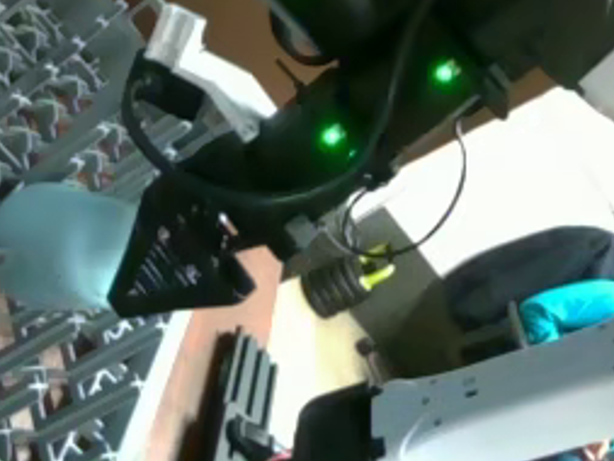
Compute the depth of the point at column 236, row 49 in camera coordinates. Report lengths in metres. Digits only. 0.825
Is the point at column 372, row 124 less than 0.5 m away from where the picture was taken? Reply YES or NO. YES
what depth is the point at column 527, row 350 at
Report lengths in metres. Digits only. 0.488
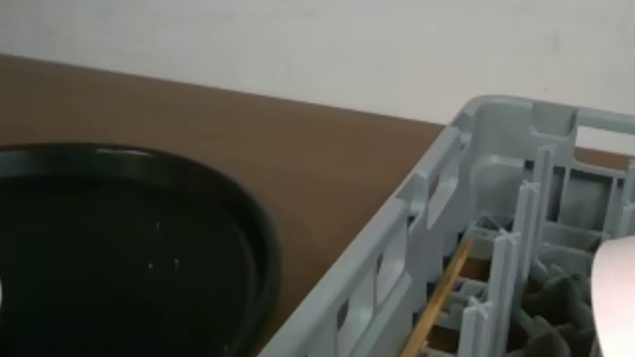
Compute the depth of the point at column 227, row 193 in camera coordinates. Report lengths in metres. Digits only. 0.486
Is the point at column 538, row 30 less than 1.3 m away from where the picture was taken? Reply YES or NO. YES
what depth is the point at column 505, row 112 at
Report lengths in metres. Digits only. 0.413
